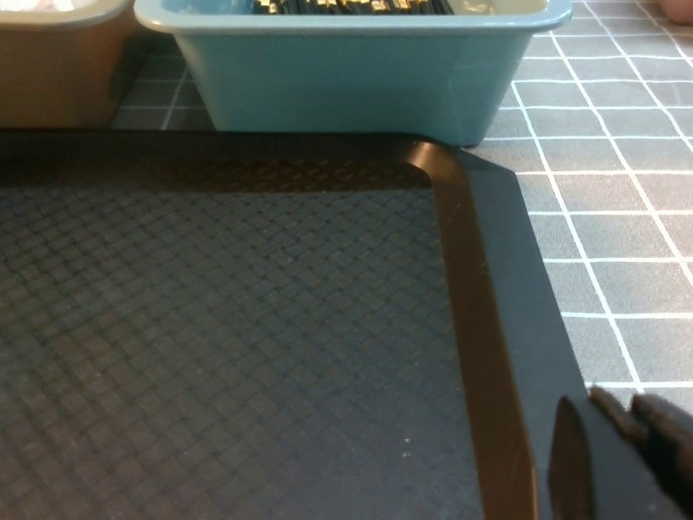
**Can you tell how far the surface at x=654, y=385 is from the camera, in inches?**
Its depth is about 10.6 inches.

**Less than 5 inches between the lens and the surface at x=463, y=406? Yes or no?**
no

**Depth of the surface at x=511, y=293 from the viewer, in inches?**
Roughly 10.4 inches from the viewpoint.

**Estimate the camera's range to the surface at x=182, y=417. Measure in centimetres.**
Estimated at 25.8 centimetres.

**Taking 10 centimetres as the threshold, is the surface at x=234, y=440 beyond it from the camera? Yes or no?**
yes

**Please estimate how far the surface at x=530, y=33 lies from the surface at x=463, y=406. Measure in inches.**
Around 7.8 inches, point to point.

